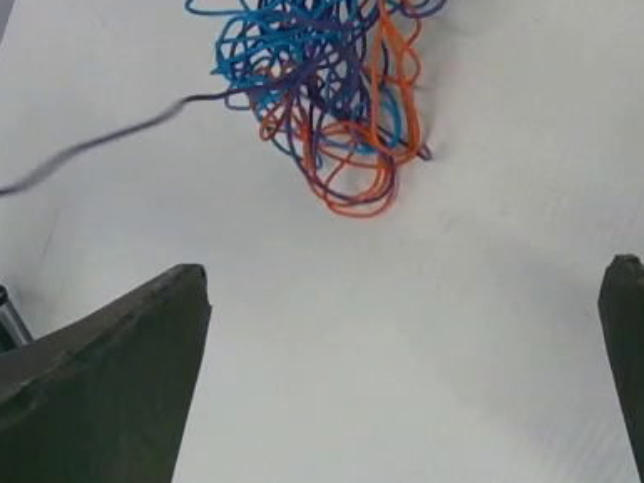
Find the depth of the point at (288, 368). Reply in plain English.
The point at (288, 368) sits about 333 mm away.
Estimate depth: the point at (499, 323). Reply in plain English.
I'd estimate 255 mm.
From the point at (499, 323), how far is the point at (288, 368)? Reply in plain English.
They're about 114 mm apart.
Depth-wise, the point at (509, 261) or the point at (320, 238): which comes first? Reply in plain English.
The point at (509, 261) is in front.
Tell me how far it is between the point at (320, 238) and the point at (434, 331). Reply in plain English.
Estimated: 76 mm.
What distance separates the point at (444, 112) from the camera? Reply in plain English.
It's about 281 mm away.
